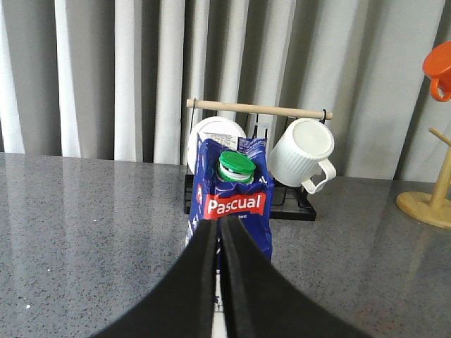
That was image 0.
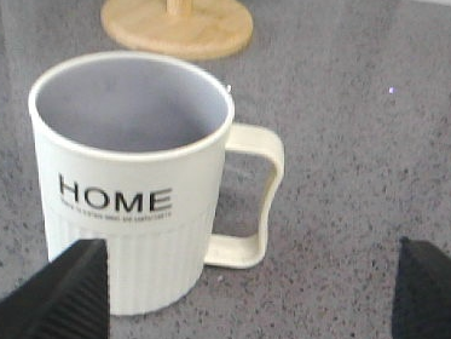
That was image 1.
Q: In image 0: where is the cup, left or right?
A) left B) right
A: B
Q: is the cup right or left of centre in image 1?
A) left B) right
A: A
